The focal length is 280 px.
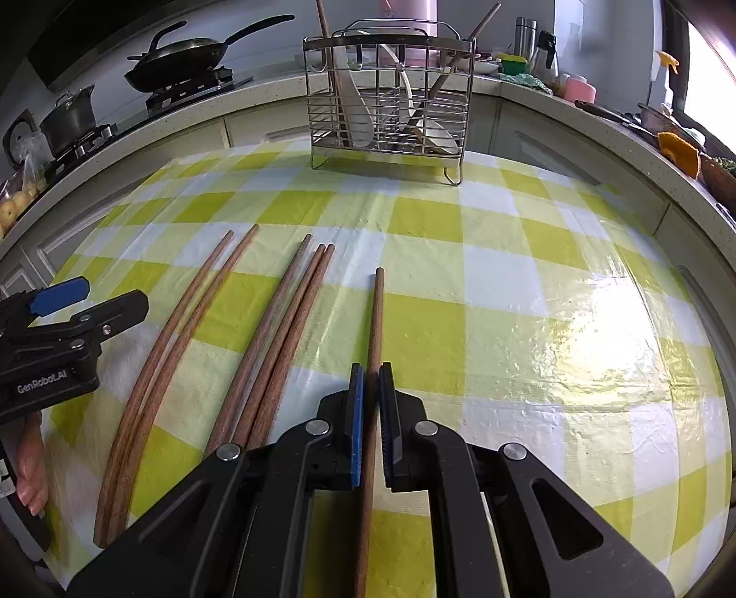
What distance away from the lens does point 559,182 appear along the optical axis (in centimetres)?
28.8

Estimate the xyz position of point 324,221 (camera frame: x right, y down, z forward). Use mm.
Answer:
(-37, -66, 218)

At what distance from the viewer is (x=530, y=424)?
0.113m

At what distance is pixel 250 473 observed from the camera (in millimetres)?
61

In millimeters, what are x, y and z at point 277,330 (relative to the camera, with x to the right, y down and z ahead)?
(-50, 14, 147)

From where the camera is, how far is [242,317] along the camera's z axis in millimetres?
158

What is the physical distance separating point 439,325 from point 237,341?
114 mm

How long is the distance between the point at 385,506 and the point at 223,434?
0.080 m

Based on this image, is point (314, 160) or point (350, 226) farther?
point (314, 160)

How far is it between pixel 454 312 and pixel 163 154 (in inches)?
23.04

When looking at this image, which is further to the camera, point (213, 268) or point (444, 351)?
point (213, 268)

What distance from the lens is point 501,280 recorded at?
0.174 metres

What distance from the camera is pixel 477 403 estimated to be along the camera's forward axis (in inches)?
4.85

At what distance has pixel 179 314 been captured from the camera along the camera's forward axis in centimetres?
15.8

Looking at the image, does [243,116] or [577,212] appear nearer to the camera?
[577,212]

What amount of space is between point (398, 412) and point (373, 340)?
6.3 centimetres

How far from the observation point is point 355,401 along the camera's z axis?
0.287 feet
